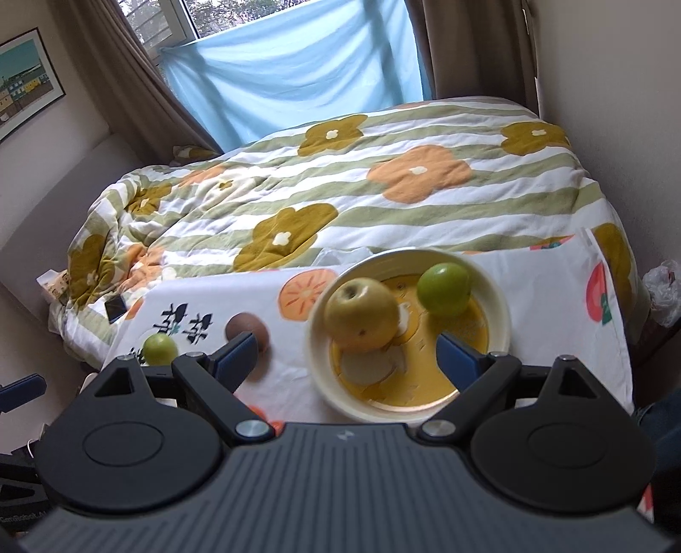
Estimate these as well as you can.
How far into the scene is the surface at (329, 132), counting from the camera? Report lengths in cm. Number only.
116.4
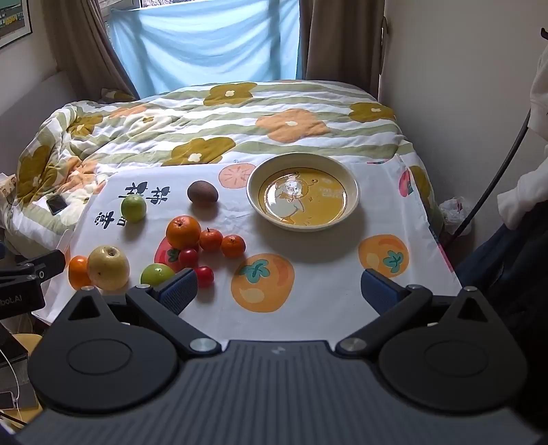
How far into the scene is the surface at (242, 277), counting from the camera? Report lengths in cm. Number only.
36.5
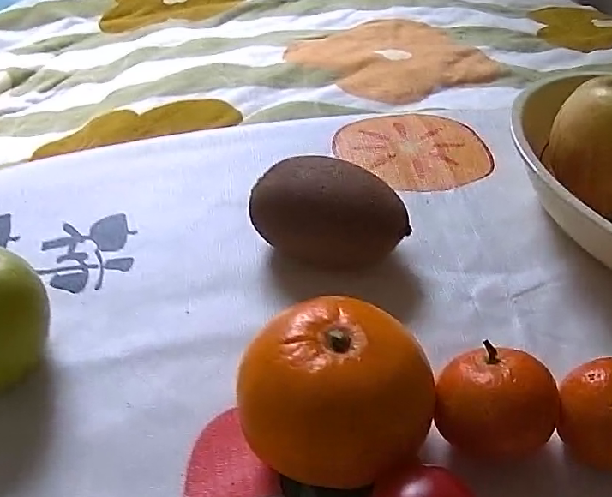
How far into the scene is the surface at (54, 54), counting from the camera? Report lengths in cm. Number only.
97.5
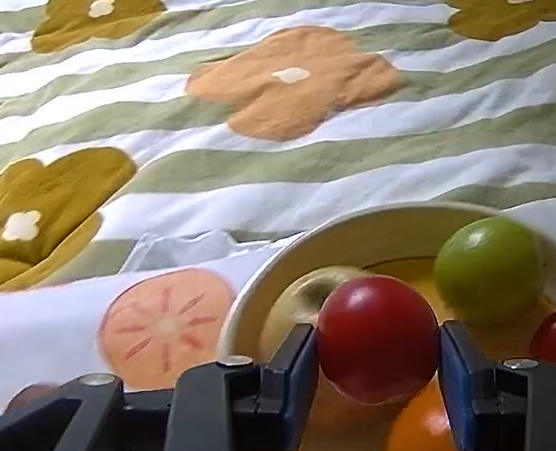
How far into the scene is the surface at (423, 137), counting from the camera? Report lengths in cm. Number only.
73.7
